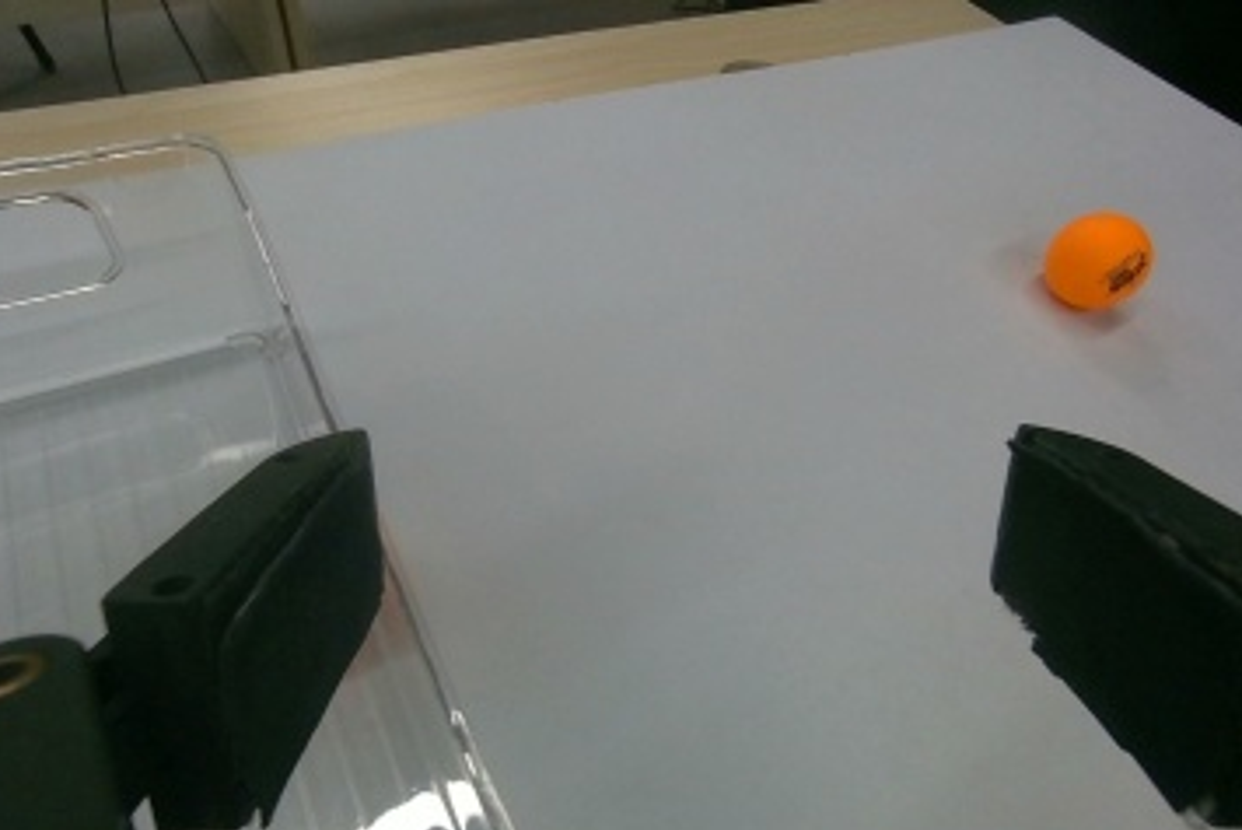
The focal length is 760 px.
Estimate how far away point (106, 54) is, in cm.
148.4
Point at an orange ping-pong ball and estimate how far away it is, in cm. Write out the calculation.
Pixel: (1100, 257)
Opposite edges: (1078, 223), (1119, 304)
Size in pixels = sqrt((1119 - 1078)**2 + (304 - 223)**2) = 91 px
True size ~ 3.8 cm
Depth = focal length * true size / size in pixels = 760 * 3.8 / 91 = 31.7 cm
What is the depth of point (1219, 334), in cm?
33.8
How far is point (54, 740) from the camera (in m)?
0.053
